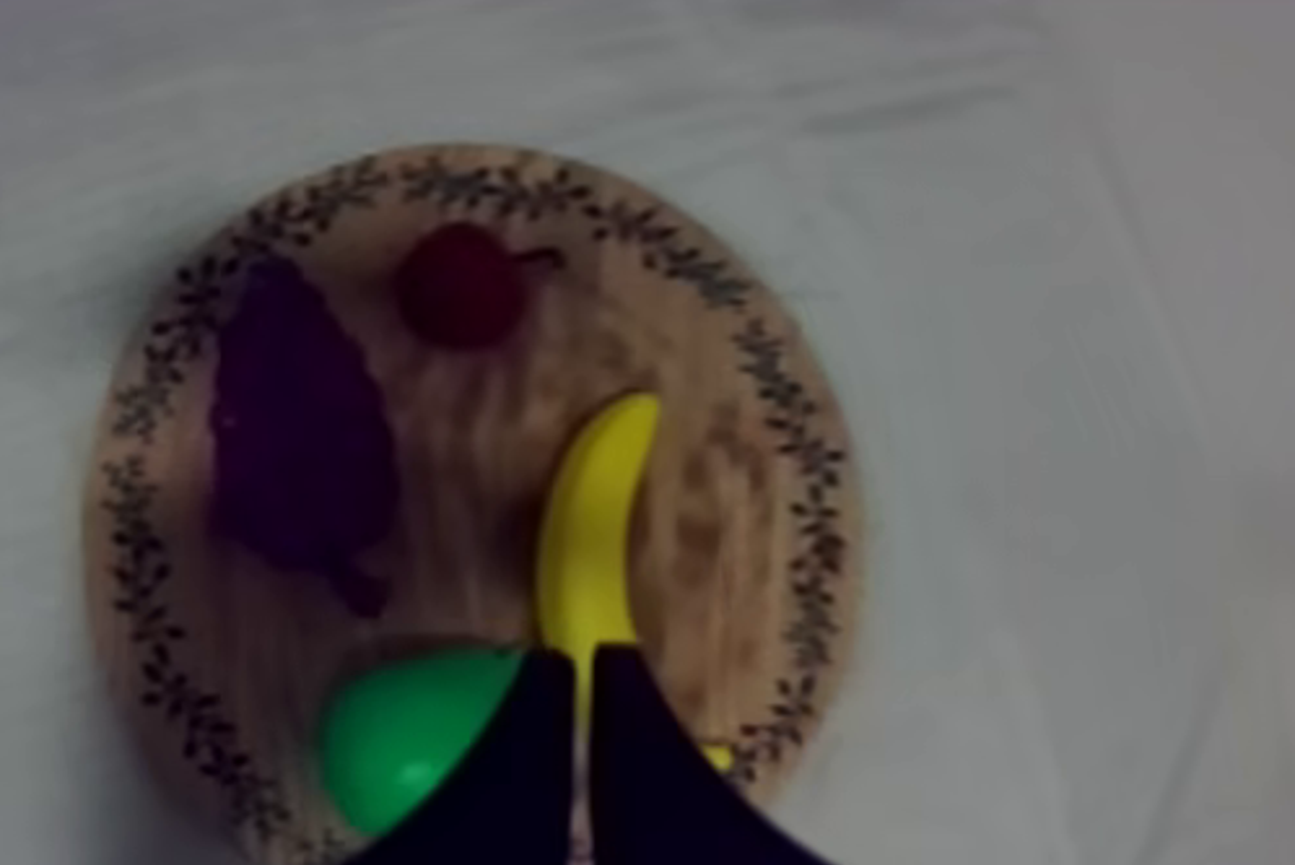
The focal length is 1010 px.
The small red fruit width (inches)? Digits only.
=> 1.8
Estimate depth: the small red fruit. Give it in inches. Digits only.
=> 14.0
